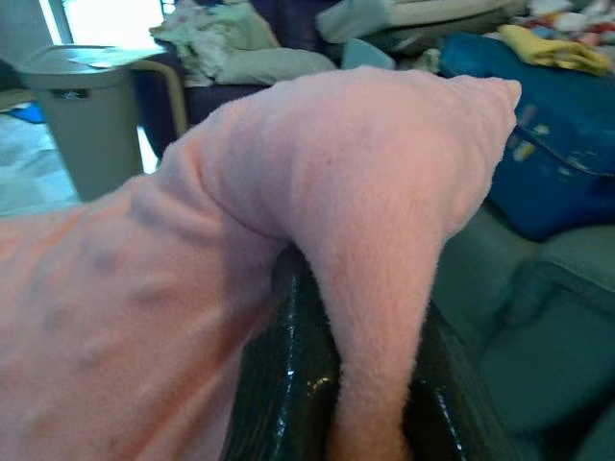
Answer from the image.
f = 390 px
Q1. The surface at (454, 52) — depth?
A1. 1078mm

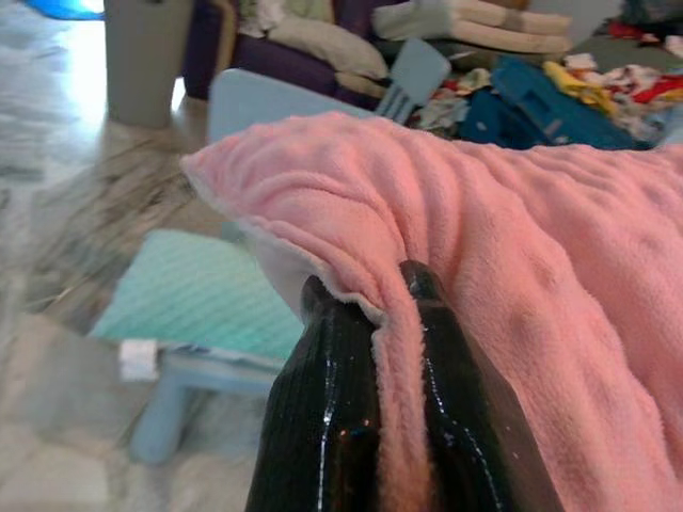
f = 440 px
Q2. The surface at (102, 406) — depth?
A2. 886mm

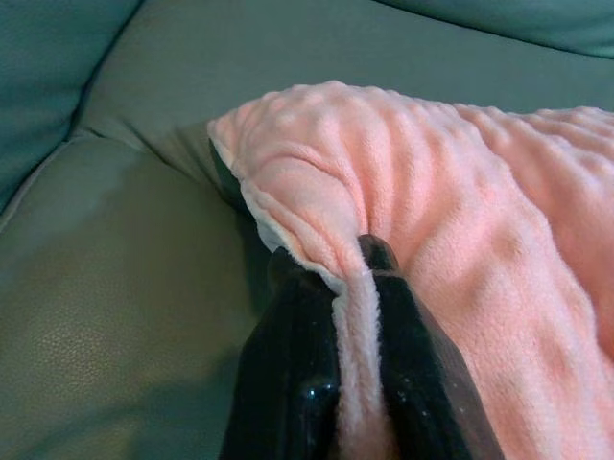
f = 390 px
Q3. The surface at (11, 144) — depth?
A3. 189mm

